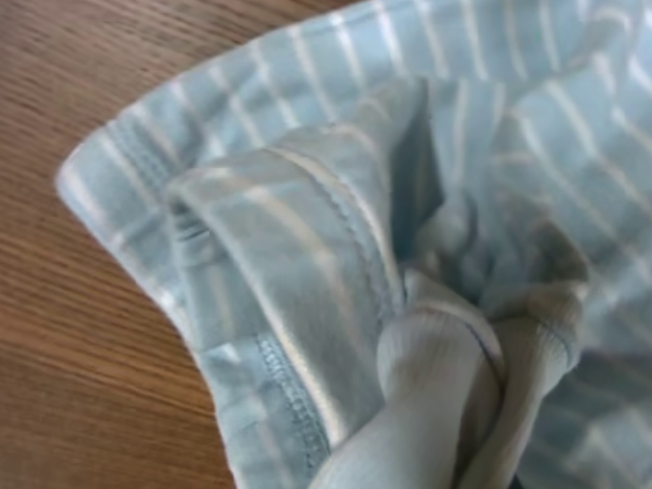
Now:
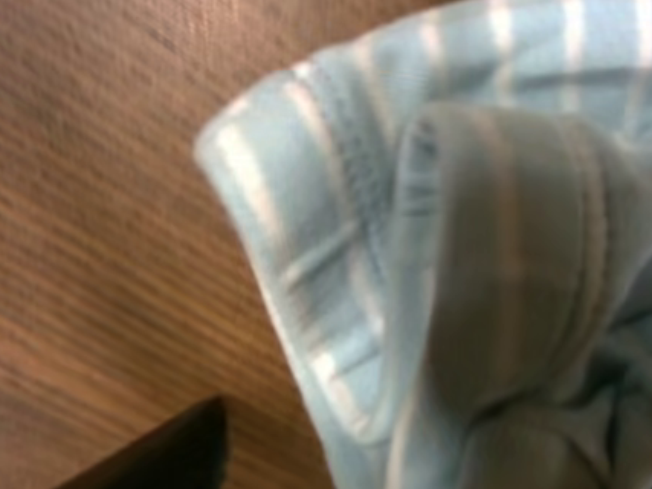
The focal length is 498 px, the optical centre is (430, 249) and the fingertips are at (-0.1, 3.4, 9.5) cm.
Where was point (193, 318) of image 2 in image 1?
[95, 280]
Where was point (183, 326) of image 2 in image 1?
[90, 286]
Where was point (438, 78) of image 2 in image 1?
[191, 112]
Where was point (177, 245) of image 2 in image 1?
[76, 234]
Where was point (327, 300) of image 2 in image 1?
[157, 258]
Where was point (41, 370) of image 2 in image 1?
[6, 333]
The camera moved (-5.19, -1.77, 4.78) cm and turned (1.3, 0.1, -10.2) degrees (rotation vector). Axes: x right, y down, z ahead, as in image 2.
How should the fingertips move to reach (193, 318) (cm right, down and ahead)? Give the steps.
Match in image 1: (95, 280)
Lens distortion: small
Without the rotation = (95, 280) rotated by (-1.3, -0.1, 10.2) degrees = (92, 231)
Disparity in x = 92 − 193 = -101 px
Pixels from centre = 92 − 430 = -338 px
Depth = (focal length × move right − pixels from centre × move ahead) ÷ disparity = (498 × (-5.19) − (-338) × 4.78) ÷ (-101) = (-2584.62 − (-1615.64)) ÷ (-101) = -968.98 ÷ (-101) = 9.6 cm
Right of the camera = (x − centre x) × depth ÷ focal length = (193 − 430) × 9.6 ÷ 498 = -4.6 cm
Down from the camera = (y − centre y) × depth ÷ focal length = (318 − 249) × 9.6 ÷ 498 = 1.3 cm
From the fingertips = (right, down, depth) − fingertips = (-4.6, 1.3, 9.6) − (-0.1, 3.4, 9.5) = (-4.5, -2.1, 0.1) cm
Would the fingertips close on that exact spot? maybe
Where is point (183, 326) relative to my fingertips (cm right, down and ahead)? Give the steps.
Match in image 1: (90, 286)
Lens distortion: small
Without the rotation = (90, 286) rotated by (-1.3, -0.1, 10.2) degrees = (86, 236)
Disparity in x = 86 − 183 = -97 px
Pixels from centre = 86 − 430 = -344 px
Depth = (focal length × move right − pixels from centre × move ahead) ÷ disparity = (498 × (-5.19) − (-344) × 4.78) ÷ (-97) = (-2584.62 − (-1644.32)) ÷ (-97) = -940.3 ÷ (-97) = 9.7 cm
Right of the camera = (x − centre x) × depth ÷ focal length = (183 − 430) × 9.7 ÷ 498 = -4.8 cm
Down from the camera = (y − centre y) × depth ÷ focal length = (326 − 249) × 9.7 ÷ 498 = 1.5 cm
From the fingertips = (right, down, depth) − fingertips = (-4.8, 1.5, 9.7) − (-0.1, 3.4, 9.5) = (-4.7, -1.9, 0.2) cm
Would the fingertips close on that exact spot? maybe
